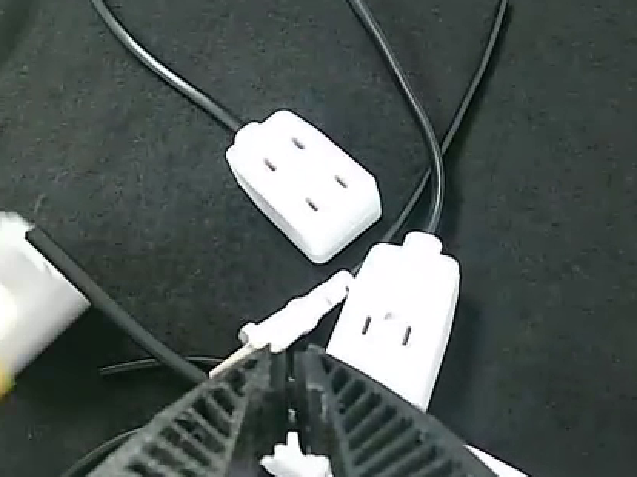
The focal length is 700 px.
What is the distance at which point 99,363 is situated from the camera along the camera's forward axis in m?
0.22

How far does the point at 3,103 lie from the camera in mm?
282

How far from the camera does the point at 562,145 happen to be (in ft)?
0.77

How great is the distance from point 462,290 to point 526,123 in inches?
2.59

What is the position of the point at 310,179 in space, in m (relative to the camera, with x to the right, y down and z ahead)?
(-0.003, -0.019, 0.221)

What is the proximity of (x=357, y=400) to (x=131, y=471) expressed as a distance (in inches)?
1.48

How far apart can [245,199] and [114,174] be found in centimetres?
5.1

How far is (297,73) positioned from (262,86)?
1.4 cm

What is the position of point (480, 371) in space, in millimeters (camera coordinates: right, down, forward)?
(48, 39, 204)

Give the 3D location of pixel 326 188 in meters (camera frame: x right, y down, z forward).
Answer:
(0.003, -0.015, 0.217)

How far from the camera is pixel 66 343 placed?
9.02 inches

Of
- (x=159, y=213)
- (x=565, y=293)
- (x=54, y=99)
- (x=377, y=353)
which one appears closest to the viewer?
(x=377, y=353)

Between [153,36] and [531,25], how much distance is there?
0.15 metres

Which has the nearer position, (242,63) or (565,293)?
(565,293)

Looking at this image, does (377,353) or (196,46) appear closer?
(377,353)

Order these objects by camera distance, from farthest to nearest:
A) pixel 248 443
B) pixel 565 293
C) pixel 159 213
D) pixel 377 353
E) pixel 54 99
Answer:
pixel 54 99
pixel 159 213
pixel 565 293
pixel 377 353
pixel 248 443

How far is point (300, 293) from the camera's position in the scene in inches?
8.84

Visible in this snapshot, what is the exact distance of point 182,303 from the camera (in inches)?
9.03

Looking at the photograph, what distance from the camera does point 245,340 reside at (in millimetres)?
212

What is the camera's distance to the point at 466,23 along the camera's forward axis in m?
0.26

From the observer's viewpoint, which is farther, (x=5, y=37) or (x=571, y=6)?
(x=5, y=37)

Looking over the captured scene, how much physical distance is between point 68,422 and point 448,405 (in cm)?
11.6

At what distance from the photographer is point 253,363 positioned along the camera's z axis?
12.7 centimetres
